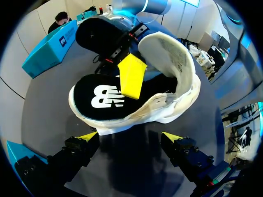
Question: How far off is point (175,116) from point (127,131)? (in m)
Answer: 0.111

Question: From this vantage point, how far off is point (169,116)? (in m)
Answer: 0.167

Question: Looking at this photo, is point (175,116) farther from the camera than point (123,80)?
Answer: Yep

